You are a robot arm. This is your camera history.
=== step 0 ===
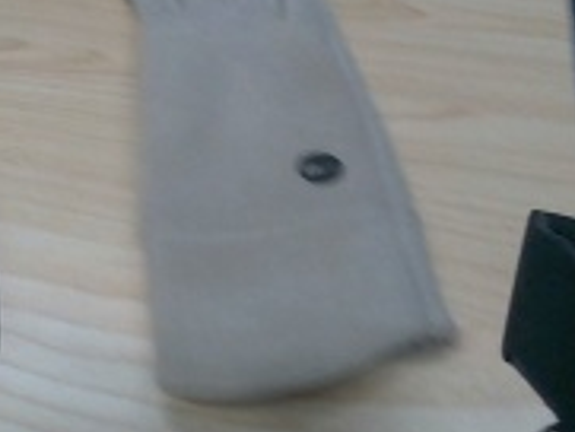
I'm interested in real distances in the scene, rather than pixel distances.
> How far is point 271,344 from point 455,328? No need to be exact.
6 cm
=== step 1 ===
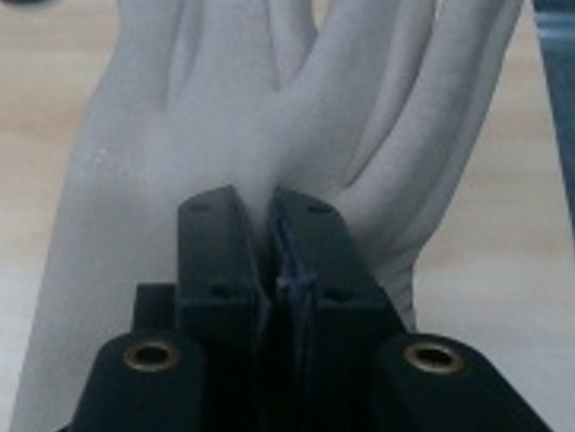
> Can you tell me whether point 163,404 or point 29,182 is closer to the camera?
Point 163,404
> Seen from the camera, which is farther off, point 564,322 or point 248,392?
Point 564,322
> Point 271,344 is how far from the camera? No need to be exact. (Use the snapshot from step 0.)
19 cm
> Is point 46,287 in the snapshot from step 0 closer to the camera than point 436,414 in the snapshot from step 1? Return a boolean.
False
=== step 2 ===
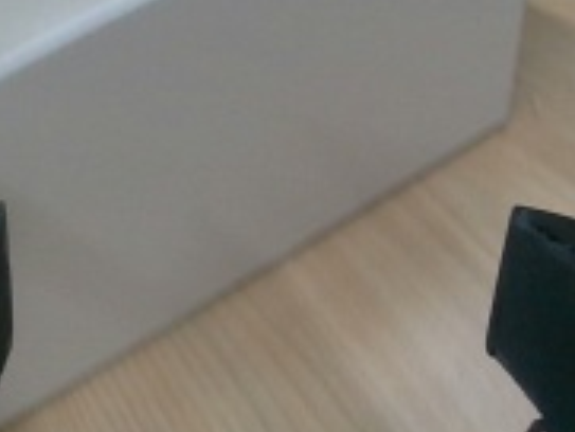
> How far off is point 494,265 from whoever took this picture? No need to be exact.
28 cm
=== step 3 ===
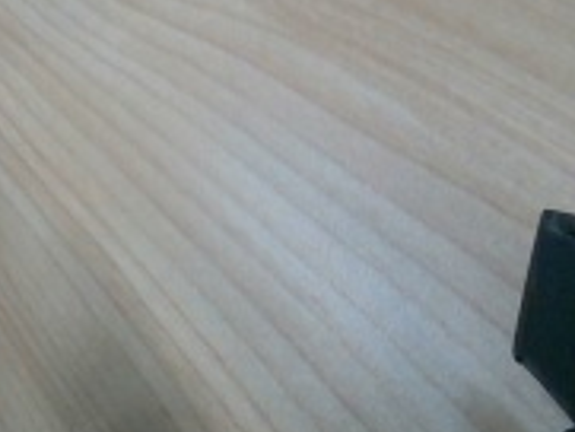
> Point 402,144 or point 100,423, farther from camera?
Point 402,144
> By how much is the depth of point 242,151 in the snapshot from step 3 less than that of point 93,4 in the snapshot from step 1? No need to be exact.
20 cm
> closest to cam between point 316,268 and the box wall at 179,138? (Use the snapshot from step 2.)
The box wall at 179,138
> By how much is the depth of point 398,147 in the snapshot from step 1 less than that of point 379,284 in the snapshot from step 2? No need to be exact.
17 cm
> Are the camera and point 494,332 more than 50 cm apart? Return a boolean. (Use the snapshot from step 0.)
False
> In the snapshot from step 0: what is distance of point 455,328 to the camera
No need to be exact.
21 cm
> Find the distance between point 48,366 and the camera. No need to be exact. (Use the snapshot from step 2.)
25 cm
